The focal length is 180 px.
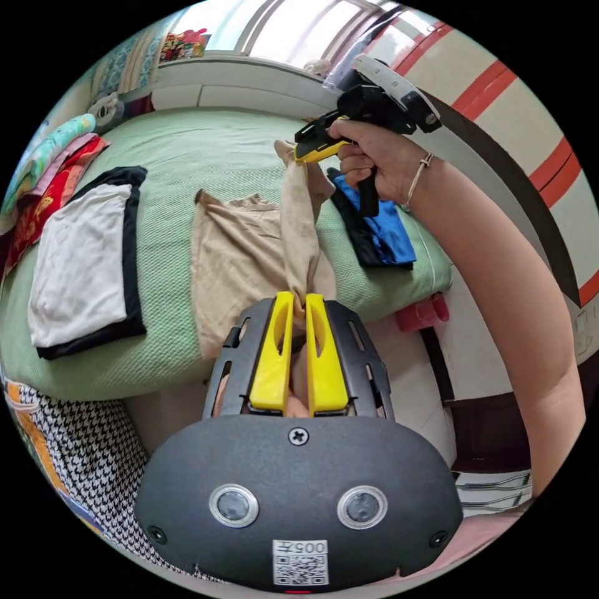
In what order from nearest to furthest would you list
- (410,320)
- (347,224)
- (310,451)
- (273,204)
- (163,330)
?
(310,451) < (163,330) < (273,204) < (347,224) < (410,320)

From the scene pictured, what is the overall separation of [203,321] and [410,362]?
1477 millimetres

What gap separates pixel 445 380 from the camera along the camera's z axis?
1.203 metres

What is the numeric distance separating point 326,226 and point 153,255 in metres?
0.489

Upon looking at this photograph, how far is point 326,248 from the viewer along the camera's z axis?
485mm

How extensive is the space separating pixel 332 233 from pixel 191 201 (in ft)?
1.415

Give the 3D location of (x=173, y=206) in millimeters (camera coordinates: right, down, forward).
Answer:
(-347, -263, 349)

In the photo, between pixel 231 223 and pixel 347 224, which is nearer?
pixel 231 223

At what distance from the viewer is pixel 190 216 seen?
36.2 centimetres

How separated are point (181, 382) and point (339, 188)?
27.86 inches

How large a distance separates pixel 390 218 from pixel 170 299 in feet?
2.309

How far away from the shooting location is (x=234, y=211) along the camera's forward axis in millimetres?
393

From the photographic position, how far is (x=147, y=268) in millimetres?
290

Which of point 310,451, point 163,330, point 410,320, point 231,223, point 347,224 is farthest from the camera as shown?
point 410,320

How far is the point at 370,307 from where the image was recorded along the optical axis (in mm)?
509

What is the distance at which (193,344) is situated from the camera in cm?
30.0

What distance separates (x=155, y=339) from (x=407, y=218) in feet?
3.847

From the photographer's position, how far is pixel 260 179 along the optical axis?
501 millimetres

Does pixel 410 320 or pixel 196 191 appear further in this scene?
pixel 410 320

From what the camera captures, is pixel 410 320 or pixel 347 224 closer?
pixel 347 224

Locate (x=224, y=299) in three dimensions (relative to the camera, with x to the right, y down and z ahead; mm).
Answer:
(-156, -11, 331)

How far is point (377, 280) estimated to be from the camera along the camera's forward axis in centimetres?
52.3

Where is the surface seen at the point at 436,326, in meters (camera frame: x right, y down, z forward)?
(1.159, 0.190, 1.229)
